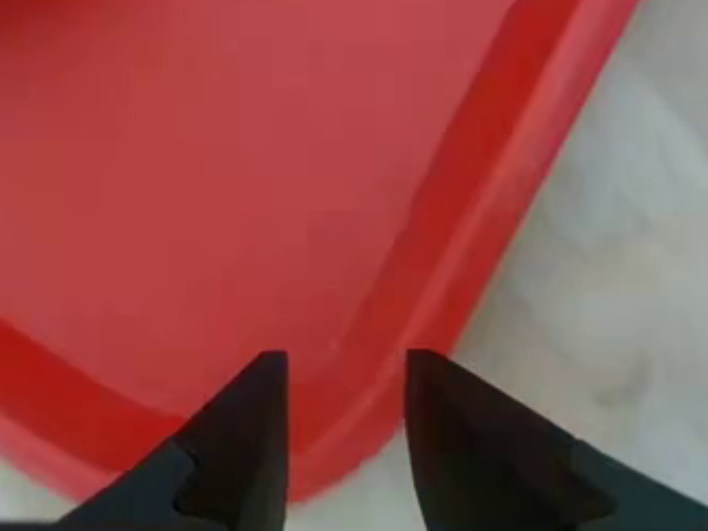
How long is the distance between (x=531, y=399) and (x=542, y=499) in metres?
0.088

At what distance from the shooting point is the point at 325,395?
143 millimetres

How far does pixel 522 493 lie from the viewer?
67 mm

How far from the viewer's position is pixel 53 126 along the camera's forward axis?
16.6 cm

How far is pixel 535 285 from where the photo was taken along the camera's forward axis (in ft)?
0.487

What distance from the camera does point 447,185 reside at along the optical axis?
14.1cm

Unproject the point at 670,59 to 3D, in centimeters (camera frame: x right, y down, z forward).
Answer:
(6.1, -4.0, 14.2)

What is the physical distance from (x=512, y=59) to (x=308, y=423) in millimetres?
81

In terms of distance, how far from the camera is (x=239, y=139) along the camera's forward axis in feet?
0.516

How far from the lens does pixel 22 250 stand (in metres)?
0.169

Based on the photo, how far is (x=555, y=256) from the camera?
14.7cm

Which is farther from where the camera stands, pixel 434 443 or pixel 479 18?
pixel 479 18

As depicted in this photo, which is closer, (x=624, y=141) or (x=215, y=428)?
(x=215, y=428)

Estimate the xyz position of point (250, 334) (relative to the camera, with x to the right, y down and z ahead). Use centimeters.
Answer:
(-2.4, 1.6, 15.8)

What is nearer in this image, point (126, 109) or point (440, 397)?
point (440, 397)

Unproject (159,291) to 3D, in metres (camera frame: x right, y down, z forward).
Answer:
(-0.047, 0.006, 0.162)

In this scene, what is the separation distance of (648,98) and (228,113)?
0.287ft

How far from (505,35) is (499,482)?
0.100m

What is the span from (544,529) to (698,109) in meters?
0.107

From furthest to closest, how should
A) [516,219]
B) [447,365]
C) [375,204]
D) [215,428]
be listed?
[375,204], [516,219], [447,365], [215,428]

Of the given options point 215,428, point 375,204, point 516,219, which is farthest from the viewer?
point 375,204

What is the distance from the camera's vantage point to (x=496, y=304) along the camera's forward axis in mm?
150

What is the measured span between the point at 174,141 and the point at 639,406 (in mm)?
115
